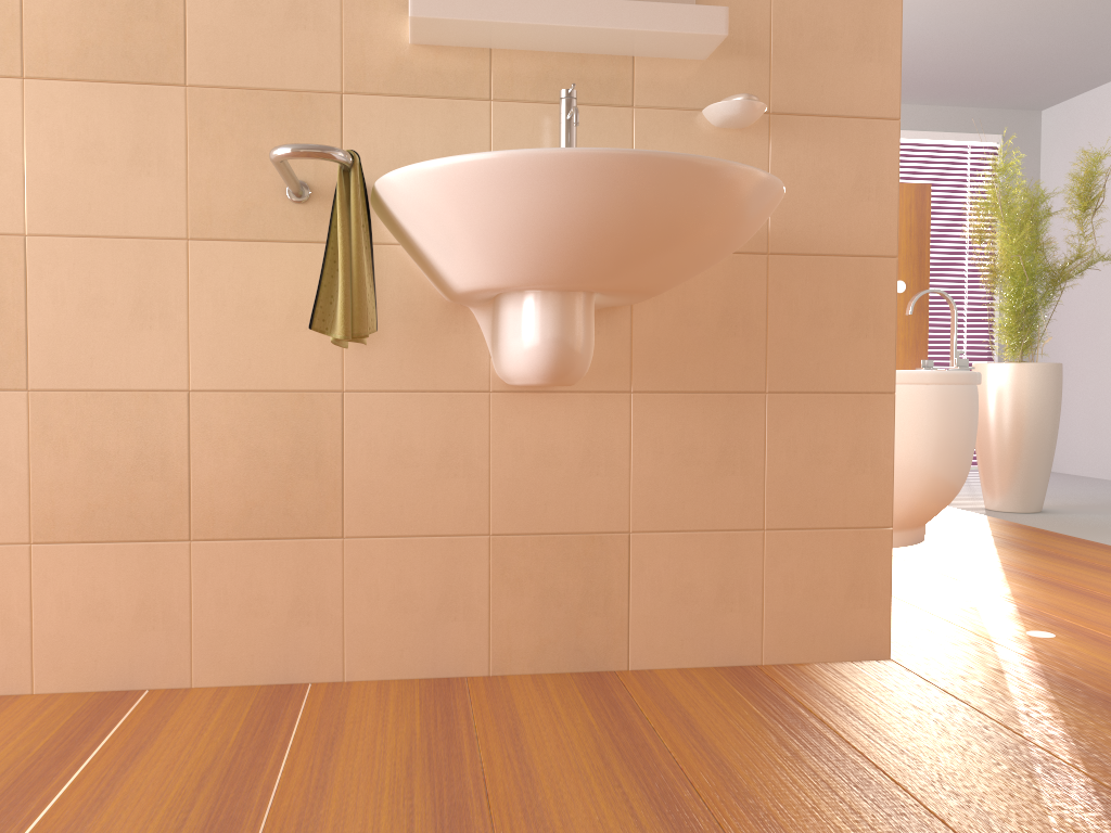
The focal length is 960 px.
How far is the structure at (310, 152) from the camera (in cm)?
156.5
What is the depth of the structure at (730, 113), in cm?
178.7
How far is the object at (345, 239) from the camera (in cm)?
157.3
